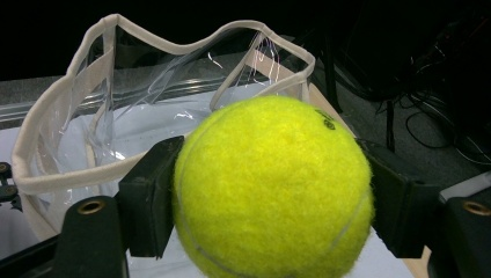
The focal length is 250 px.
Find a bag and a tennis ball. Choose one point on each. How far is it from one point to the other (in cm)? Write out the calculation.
Bag: at (96, 122), depth ≈ 33.8 cm
Tennis ball: at (273, 197), depth ≈ 6.5 cm
Offset in the image plane ≈ 21.1 cm
Depth offset = 33.8 - 6.5 = 27.3 cm
Total distance = sqrt(offset in the image plane^2 + depth offset^2) = sqrt(21.1^2 + 27.3^2) = 34.5 cm
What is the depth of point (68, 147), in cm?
35.5
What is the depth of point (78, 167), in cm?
34.1
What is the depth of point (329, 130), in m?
0.077
